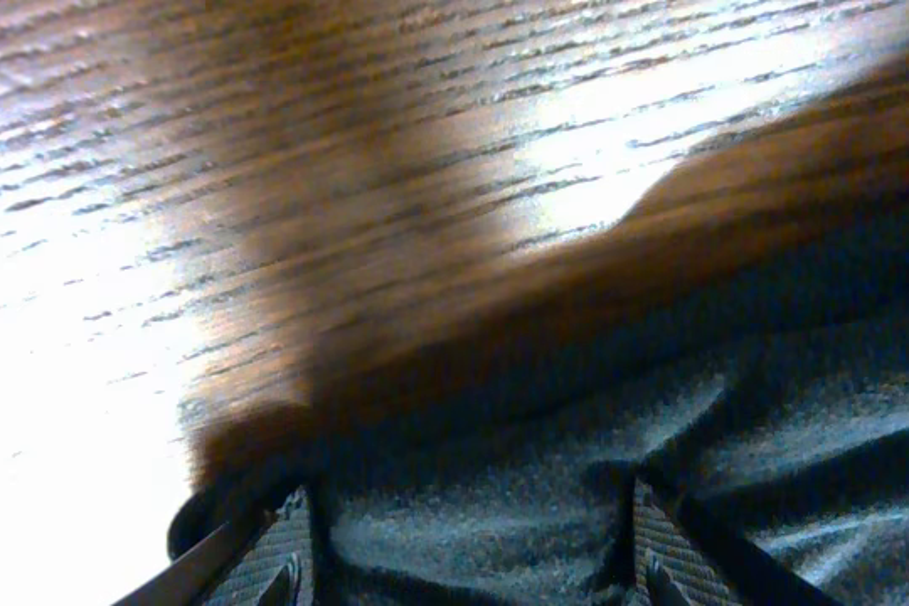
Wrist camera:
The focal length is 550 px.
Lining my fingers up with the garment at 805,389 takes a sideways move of 2.0 inches right.
